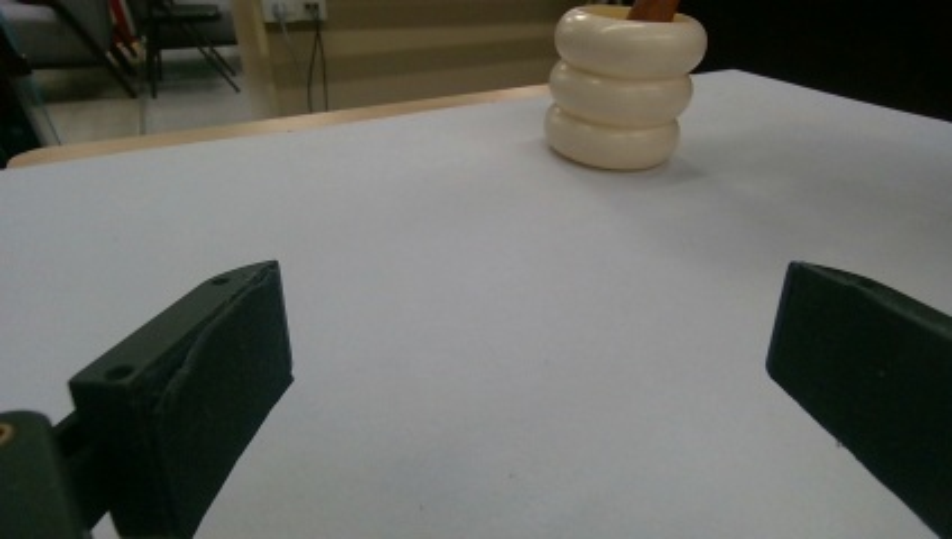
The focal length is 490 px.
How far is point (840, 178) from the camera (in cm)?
37.1
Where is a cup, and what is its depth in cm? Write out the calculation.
Pixel: (620, 79)
Endpoints: (551, 79), (689, 97)
Apparent size = √((689 − 551)² + (97 − 79)²) = 139 px
True size ≈ 9.7 cm
Depth = focal length × true size ÷ apparent size = 490 × 9.7 ÷ 139 = 34.2 cm
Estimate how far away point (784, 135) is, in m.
0.45
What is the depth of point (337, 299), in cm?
22.5
